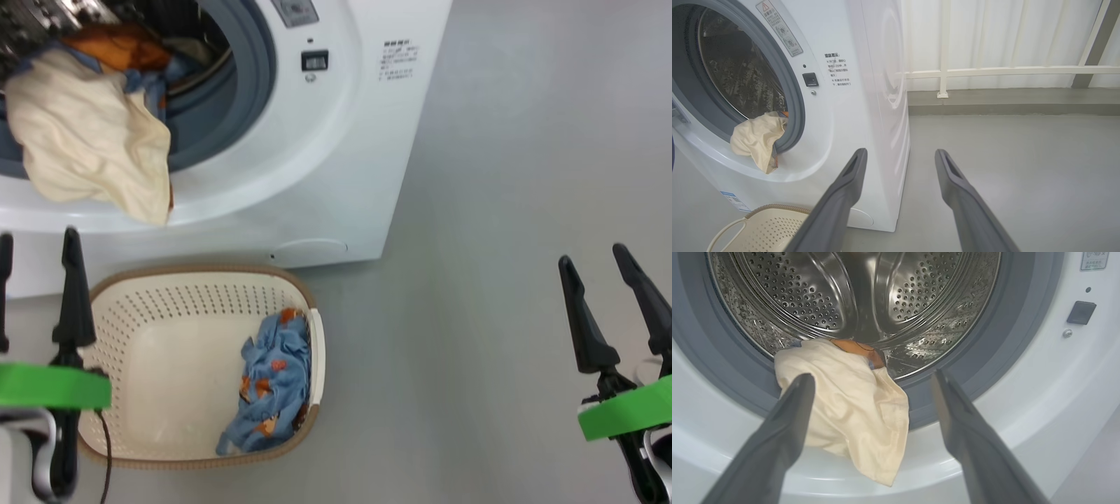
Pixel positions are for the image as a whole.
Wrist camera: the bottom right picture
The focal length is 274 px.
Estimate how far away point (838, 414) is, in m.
0.27
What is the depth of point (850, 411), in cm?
27.7
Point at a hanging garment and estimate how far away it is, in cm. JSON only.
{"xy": [853, 414], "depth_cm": 27.7}
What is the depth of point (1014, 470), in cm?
6.2
